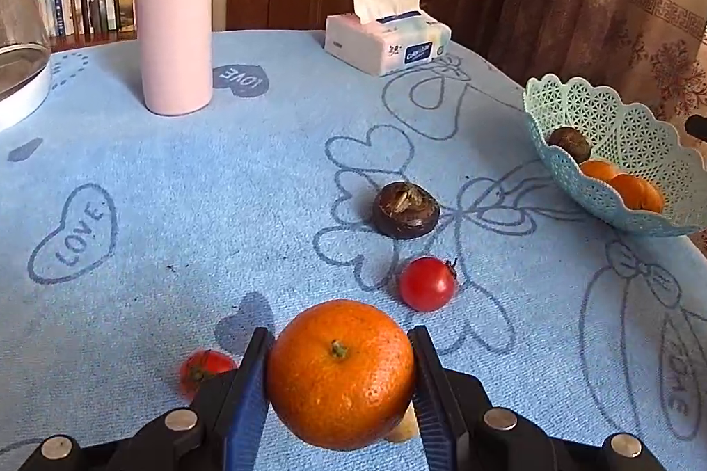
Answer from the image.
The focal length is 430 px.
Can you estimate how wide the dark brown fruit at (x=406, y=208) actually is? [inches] 1.6 in
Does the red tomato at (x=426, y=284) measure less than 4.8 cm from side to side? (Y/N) Y
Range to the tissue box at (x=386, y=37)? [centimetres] 41.5 cm
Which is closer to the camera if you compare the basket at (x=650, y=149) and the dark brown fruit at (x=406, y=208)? The dark brown fruit
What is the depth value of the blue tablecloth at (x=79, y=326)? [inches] 7.3 in
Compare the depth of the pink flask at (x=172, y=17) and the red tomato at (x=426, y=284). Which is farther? The pink flask
